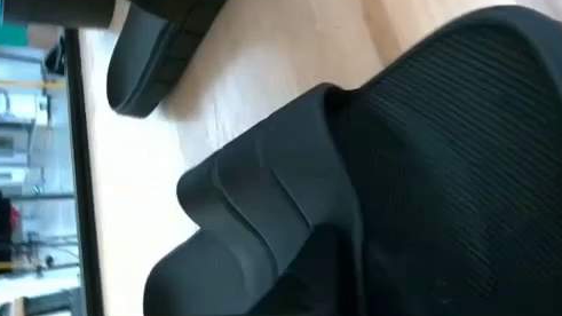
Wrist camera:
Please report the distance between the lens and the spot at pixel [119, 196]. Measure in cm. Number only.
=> 38.3
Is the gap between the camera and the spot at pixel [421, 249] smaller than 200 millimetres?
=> yep
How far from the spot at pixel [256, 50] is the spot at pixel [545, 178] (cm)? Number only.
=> 15.4
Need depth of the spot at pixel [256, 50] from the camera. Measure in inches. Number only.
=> 7.9
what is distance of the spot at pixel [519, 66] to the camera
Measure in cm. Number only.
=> 8.1
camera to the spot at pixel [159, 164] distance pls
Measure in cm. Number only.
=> 30.4
